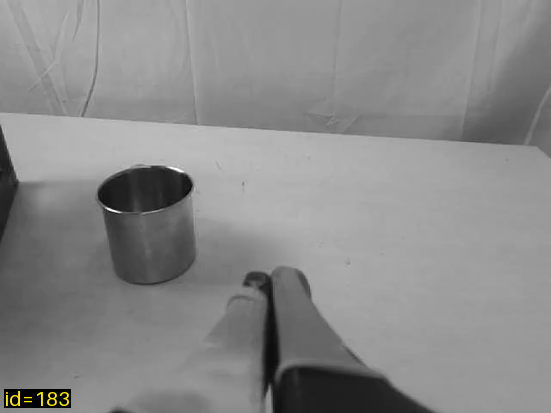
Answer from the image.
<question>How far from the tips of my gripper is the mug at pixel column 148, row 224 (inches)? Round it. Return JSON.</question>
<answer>{"result_in": 10}</answer>
